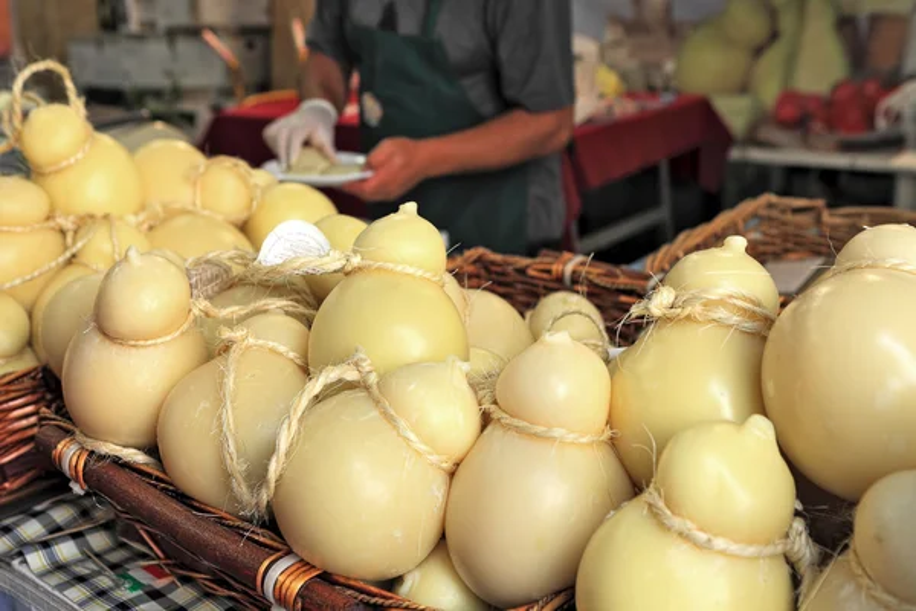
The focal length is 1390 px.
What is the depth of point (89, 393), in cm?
139.9
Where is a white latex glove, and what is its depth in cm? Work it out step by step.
Position in the image: (304, 132)
Endpoints: (270, 147), (336, 115)
Size in the image = √((336 - 270)² + (147 - 115)²) = 73 px
Physical size ≈ 13.7 cm
Depth = focal length × physical size / size in the image = 1390 × 13.7 / 73 = 260.9 cm
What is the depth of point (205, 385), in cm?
134.0
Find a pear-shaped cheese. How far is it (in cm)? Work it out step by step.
Position in the image: (690, 359)
Endpoints: (629, 472), (745, 240)
Size in the image = √((745 - 629)² + (472 - 240)²) = 259 px
Physical size ≈ 22.5 cm
Depth = focal length × physical size / size in the image = 1390 × 22.5 / 259 = 120.8 cm
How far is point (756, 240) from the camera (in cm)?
225.5
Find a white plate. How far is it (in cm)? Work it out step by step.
Position in the image: (322, 177)
Endpoints: (261, 168), (370, 170)
Size in the image = √((370 - 261)² + (170 - 168)²) = 109 px
Physical size ≈ 19.0 cm
Depth = focal length × physical size / size in the image = 1390 × 19.0 / 109 = 242.3 cm
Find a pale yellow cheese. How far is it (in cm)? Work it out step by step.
Position in the image: (535, 474)
Endpoints: (498, 605), (577, 342)
Size in the image = √((577 - 498)² + (605 - 342)²) = 275 px
Physical size ≈ 23.2 cm
Depth = focal length × physical size / size in the image = 1390 × 23.2 / 275 = 117.3 cm
